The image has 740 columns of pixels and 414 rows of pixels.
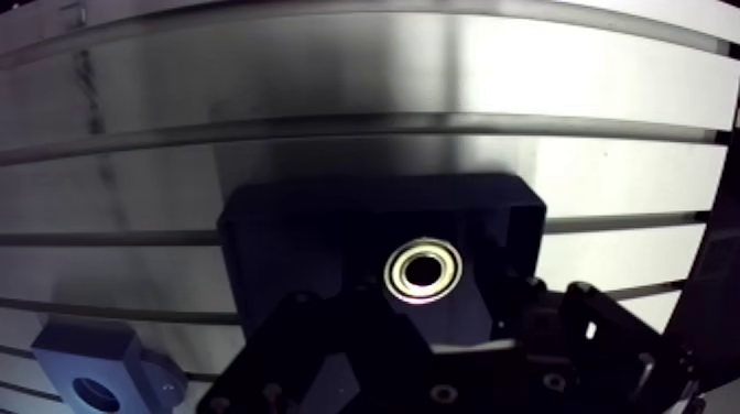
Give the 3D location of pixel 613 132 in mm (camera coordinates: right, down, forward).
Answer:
(125, -38, 173)

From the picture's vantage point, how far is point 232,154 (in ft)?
0.56

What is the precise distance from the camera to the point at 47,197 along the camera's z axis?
0.18m

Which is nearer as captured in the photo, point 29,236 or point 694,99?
point 694,99

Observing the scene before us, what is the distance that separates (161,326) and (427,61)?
19.5 centimetres

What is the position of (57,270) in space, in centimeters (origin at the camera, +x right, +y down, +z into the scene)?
(-17.1, 3.4, 19.9)

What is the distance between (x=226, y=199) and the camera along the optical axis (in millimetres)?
181

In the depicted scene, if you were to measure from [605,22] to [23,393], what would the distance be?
1.580 ft

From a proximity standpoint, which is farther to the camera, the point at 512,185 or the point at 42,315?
the point at 42,315

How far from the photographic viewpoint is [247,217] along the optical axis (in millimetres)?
155

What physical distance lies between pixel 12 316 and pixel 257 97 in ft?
0.79

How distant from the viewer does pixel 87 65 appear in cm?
15.1

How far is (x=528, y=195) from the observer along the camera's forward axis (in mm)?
156

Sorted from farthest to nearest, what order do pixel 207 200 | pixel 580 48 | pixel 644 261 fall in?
pixel 644 261 → pixel 207 200 → pixel 580 48

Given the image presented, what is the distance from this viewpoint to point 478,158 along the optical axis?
0.17 m

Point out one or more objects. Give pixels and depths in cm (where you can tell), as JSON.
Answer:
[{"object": "small silver ring bearing", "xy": [423, 271]}, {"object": "housing", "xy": [94, 374], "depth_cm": 20.2}]

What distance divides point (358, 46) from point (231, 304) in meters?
0.14

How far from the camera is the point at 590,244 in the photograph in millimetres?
195
